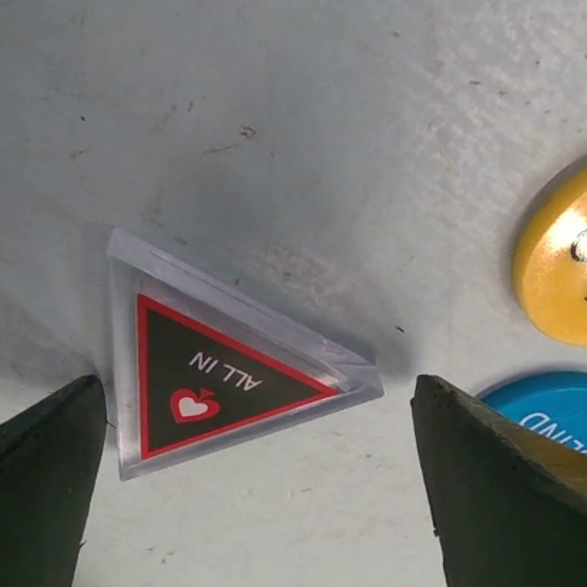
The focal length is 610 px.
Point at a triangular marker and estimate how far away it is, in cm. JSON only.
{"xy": [228, 373], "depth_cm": 13.8}
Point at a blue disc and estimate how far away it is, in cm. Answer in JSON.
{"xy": [569, 406], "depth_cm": 16.0}
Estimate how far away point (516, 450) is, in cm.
9.4
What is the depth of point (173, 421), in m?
0.15
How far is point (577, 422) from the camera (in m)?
0.16
